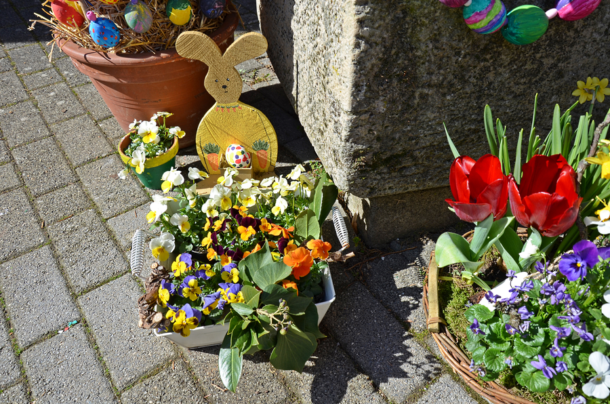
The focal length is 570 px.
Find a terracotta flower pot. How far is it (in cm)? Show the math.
Location: (151, 163)
Edge pixels: (118, 154), (173, 166)
Apparent size = sqrt((173 - 118)^2 + (166 - 154)^2) = 56 px
Physical size: about 12.1 cm
Depth = focal length * physical size / apparent size = 570 * 12.1 / 56 = 123.2 cm
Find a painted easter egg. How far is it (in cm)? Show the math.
Location: (524, 24)
Edge pixels: (503, 36), (545, 13)
Apparent size = sqrt((545 - 503)^2 + (36 - 13)^2) = 48 px
Physical size: about 7.1 cm
Depth = focal length * physical size / apparent size = 570 * 7.1 / 48 = 84.3 cm
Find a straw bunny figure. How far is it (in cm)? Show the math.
Location: (228, 104)
Edge pixels: (208, 36), (255, 172)
Apparent size = sqrt((255 - 208)^2 + (172 - 36)^2) = 144 px
Physical size: about 29.7 cm
Depth = focal length * physical size / apparent size = 570 * 29.7 / 144 = 117.6 cm
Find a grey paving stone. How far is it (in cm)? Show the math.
Location: (123, 331)
Edge pixels: (102, 287), (144, 375)
Apparent size = sqrt((144 - 102)^2 + (375 - 287)^2) = 98 px
Physical size: about 17.2 cm
Depth = focal length * physical size / apparent size = 570 * 17.2 / 98 = 100.0 cm
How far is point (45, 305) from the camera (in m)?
1.055
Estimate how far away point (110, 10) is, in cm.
114.4
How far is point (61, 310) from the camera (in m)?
1.047
